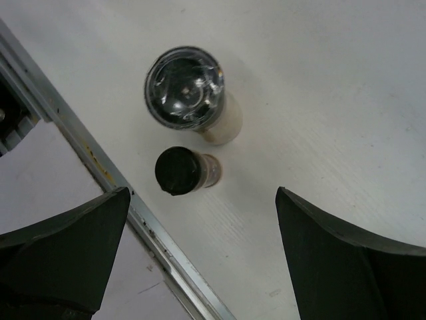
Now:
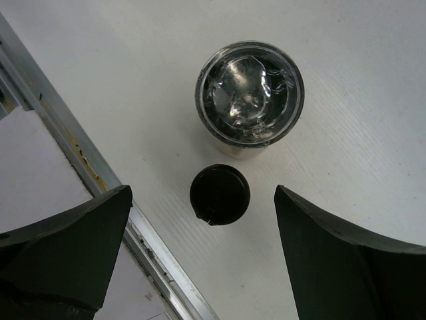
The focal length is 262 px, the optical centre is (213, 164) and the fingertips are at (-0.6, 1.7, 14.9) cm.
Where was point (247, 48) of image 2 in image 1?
[178, 52]
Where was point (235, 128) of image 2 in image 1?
[178, 115]
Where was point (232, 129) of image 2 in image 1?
[176, 116]
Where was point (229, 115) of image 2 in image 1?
[174, 107]
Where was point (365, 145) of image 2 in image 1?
[327, 122]
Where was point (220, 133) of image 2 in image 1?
[166, 121]
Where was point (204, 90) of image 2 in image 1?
[149, 90]
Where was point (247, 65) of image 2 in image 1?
[177, 66]
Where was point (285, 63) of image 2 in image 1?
[205, 59]
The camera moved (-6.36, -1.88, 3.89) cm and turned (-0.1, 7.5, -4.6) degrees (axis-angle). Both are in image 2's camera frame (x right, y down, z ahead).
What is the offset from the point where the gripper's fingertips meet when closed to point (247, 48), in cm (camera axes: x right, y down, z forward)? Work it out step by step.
Match in image 1: (178, 52)
Lens distortion: small
Without the rotation = (178, 52) rotated by (0.1, -7.5, 4.6) degrees = (152, 45)
Disparity in x = 152 - 247 = -95 px
Pixels from centre = 152 - 213 = -61 px
Depth = (focal length * move right - pixels from centre * move ahead) / disparity = (262 * (-6.36) - (-61) * 3.89) / (-95) = (-1666.32 - (-237.29)) / (-95) = -1429.03 / (-95) = 15.0 cm
Right of the camera = (x - centre x) * depth / focal length = (247 - 213) * 15.0 / 262 = 1.9 cm
Down from the camera = (y - centre y) * depth / focal length = (48 - 164) * 15.0 / 262 = -6.6 cm
From the fingertips = (right, down, depth) - fingertips = (1.9, -6.6, 15.0) - (-0.6, 1.7, 14.9) = (2.5, -8.3, 0.1) cm
Is that point where the fingertips would close? no
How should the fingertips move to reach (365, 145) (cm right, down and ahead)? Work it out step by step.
Match in image 1: (327, 122)
Lens distortion: small
Without the rotation = (327, 122) rotated by (0.1, -7.5, 4.6) degrees = (291, 131)
Disparity in x = 291 - 365 = -74 px
Pixels from centre = 291 - 213 = 78 px
Depth = (focal length * move right - pixels from centre * move ahead) / disparity = (262 * (-6.36) - 78 * 3.89) / (-74) = (-1666.32 - 303.42) / (-74) = -1969.74 / (-74) = 26.6 cm
Right of the camera: about 15.6 cm
Down from the camera: about -1.9 cm
From the fingertips = (right, down, depth) - fingertips = (15.6, -1.9, 26.6) - (-0.6, 1.7, 14.9) = (16.2, -3.6, 11.7) cm
Is that point where the fingertips would close? no
